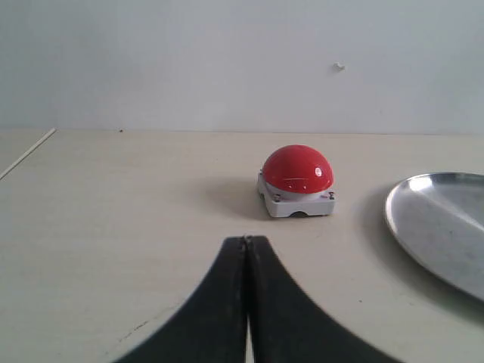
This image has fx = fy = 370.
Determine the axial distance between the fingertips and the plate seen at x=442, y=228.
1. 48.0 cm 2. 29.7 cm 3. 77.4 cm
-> 2. 29.7 cm
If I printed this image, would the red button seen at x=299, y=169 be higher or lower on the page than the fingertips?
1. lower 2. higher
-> 2. higher
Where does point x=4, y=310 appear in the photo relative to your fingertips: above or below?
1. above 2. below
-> 2. below
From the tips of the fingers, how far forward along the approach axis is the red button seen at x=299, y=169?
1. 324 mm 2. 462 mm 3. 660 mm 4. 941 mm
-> 1. 324 mm
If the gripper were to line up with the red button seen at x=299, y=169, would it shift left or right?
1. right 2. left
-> 1. right
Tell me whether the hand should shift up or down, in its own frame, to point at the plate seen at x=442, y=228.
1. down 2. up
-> 1. down
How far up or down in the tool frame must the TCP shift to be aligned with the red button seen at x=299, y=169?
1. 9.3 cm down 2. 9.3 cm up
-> 1. 9.3 cm down
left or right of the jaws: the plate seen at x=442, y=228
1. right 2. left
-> 1. right
